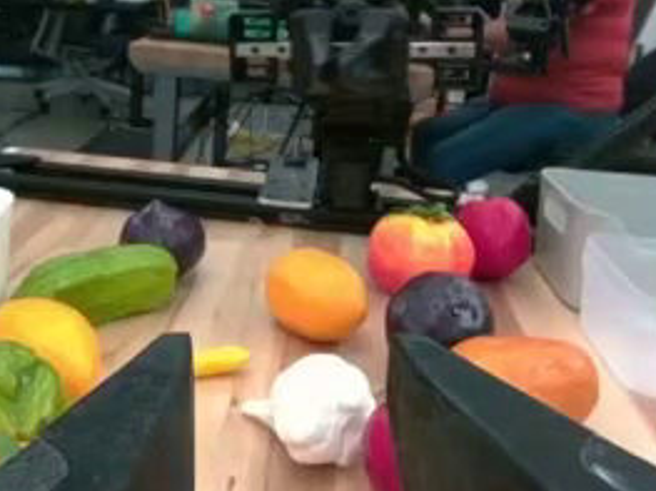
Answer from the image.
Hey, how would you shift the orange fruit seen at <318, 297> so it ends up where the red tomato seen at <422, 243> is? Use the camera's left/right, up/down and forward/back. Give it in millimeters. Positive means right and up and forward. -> (85, 35, 65)
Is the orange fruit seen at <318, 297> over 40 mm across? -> Yes
